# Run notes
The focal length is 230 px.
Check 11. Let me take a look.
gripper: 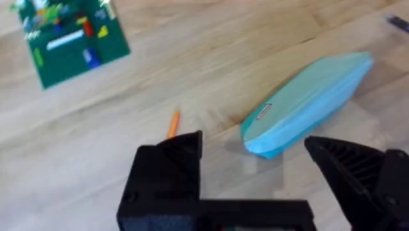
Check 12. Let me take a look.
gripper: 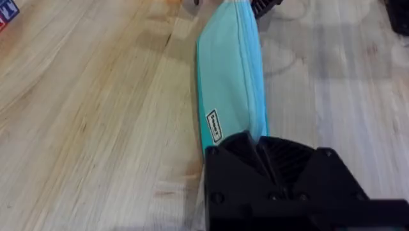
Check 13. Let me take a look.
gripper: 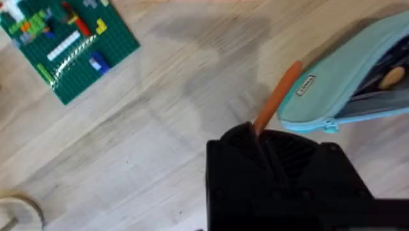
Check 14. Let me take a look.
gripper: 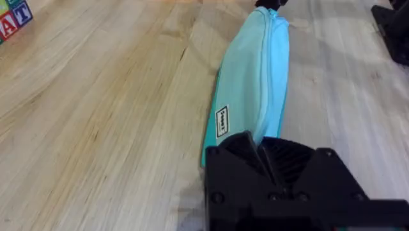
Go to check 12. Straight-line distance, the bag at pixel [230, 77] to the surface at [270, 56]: 169 millimeters.
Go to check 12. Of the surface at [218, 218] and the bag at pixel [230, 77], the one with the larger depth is the bag at pixel [230, 77].
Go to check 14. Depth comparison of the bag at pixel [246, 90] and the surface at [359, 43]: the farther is the surface at [359, 43].
